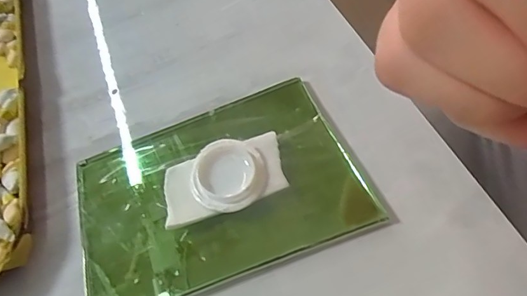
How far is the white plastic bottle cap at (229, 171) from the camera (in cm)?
16.3
